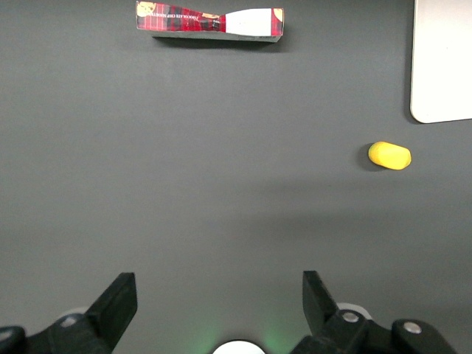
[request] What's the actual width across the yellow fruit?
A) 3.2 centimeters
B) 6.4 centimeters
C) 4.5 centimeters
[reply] C)
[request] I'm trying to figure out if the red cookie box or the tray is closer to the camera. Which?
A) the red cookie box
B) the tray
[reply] A)
